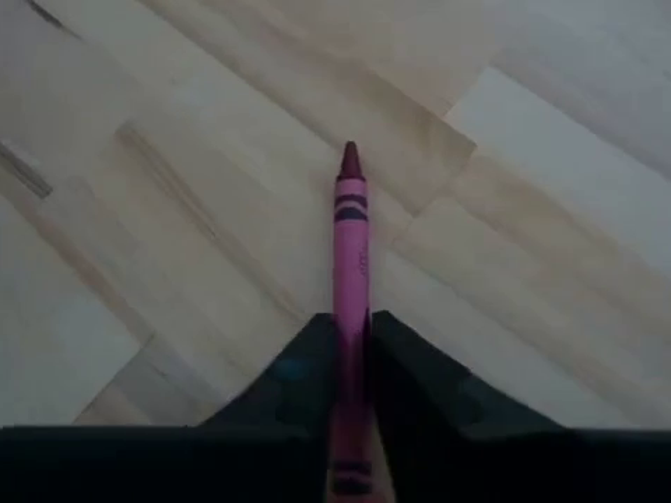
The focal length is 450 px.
Work out how far the point at (415, 271) is from the camera's viewpoint. No need to be exact.
Answer: approx. 100 mm
Quick one: depth of the point at (633, 152)? No need to be exact.
Answer: approx. 106 mm
Say whether the point at (603, 267) is located less than 60 mm from the camera that shot this. True or false?
Answer: false
How far away does the point at (105, 253) sit from the point where this was shot? No need to be exact.
Answer: approx. 103 mm
Estimate the camera's range to the point at (58, 389). No need to be exact.
Answer: approx. 96 mm
please estimate depth for the point at (484, 182)
No need to be exact.
Answer: approx. 105 mm
Under 200 mm from the camera, the point at (37, 398)? True or false?
Answer: true
